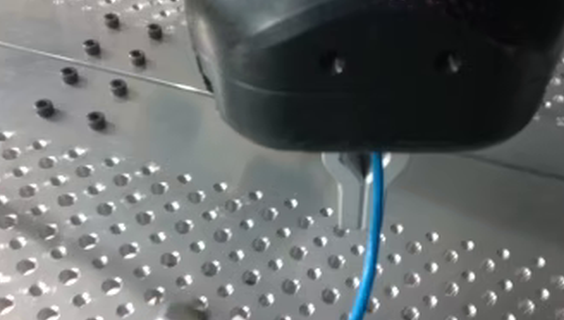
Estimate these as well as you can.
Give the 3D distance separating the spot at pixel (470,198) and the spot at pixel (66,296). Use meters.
0.22 m

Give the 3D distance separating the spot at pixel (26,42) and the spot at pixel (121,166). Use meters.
0.12 m

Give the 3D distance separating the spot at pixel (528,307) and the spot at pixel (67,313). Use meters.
0.22 m

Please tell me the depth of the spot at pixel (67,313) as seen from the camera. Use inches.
9 in

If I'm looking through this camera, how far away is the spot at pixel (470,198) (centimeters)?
30 cm

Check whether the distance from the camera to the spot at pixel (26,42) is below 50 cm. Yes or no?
yes

